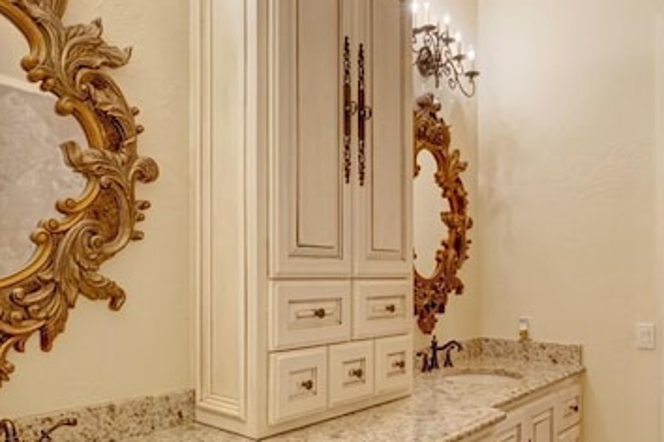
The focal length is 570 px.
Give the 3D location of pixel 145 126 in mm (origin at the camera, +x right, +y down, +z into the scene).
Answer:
(-530, -263, 1646)

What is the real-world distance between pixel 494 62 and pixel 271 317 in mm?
2174

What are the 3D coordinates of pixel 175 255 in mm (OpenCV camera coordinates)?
(-465, 107, 1686)

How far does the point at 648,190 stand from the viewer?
256 centimetres

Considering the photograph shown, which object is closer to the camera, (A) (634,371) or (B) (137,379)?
(B) (137,379)

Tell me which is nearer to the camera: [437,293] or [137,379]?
[137,379]

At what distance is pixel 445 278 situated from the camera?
2.73 m

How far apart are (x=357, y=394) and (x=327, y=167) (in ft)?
2.35

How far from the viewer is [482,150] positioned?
310cm

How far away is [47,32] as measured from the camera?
4.74 ft

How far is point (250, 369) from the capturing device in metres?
1.52

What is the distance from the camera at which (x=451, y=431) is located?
1.57 m

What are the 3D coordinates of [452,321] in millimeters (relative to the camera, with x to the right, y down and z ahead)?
(598, 504, 2811)

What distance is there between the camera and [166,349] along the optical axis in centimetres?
164

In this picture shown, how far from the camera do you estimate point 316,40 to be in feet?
5.73

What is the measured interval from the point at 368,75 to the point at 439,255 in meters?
1.10

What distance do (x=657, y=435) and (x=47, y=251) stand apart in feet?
8.21

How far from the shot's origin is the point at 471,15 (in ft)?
10.3

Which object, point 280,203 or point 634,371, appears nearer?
point 280,203

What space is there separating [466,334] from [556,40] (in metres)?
1.52

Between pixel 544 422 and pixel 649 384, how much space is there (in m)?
0.56
